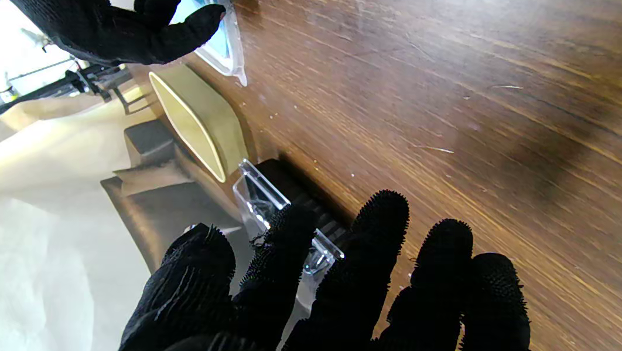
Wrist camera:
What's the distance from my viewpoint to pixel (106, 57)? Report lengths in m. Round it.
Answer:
0.21 m
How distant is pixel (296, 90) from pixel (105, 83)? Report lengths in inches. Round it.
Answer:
38 in
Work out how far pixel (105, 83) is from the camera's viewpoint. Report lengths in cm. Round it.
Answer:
94 cm
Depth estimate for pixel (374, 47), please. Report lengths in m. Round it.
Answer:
0.16 m
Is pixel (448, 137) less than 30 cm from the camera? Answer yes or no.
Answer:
yes
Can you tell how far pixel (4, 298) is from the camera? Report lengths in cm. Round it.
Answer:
57 cm
